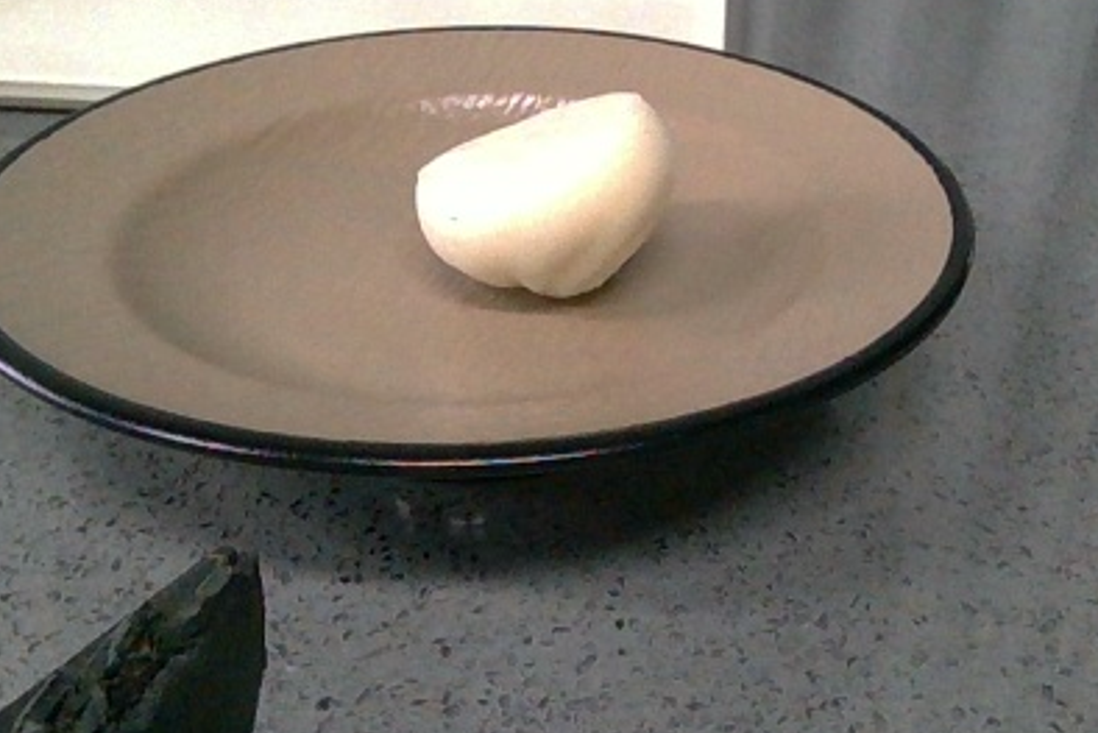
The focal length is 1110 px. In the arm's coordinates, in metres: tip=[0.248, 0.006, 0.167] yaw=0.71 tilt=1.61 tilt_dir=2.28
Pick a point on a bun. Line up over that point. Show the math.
Bun: at (547, 193)
Where the gripper would land: below the picture
Gap right in the picture ≈ -0.019 m
Gap up in the picture ≈ 0.140 m
Picture right, in the arm's axes = (cos(yaw), sin(yaw)) = (cos(0.71), sin(0.71)) = (0.758, 0.652)
Picture up, in the arm's axes = (-sin(yaw), cos(yaw)) = (-0.652, 0.758)
Move = gap right · picture right + gap up · picture up = -0.019 · (0.758, 0.652) + 0.140 · (-0.652, 0.758) = (-0.106, 0.094) m
Goal = tip + move = (0.248, 0.006) + (-0.106, 0.094) = (0.142, 0.100) m
Length of the move = √((-0.106)² + 0.094²) = 0.142 m
Already lined up (within 0.02 m)? 0.142 ≥ 0.02, so no
